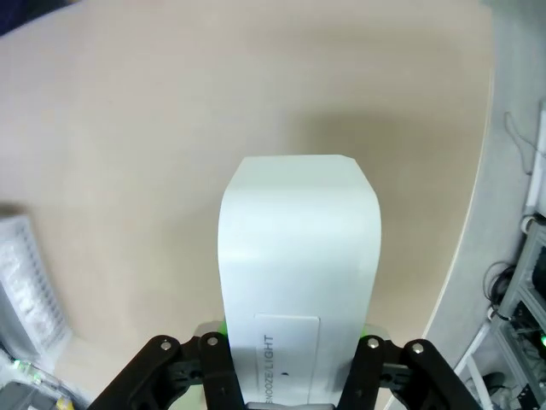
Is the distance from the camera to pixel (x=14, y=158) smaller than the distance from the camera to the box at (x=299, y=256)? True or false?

false

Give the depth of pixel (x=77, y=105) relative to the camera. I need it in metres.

approx. 0.23 m

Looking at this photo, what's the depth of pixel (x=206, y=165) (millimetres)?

approx. 239 mm

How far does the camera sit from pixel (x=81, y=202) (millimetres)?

approx. 269 mm

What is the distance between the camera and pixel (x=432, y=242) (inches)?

approx. 9 in

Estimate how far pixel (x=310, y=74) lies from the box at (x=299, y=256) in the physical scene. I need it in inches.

approx. 6 in

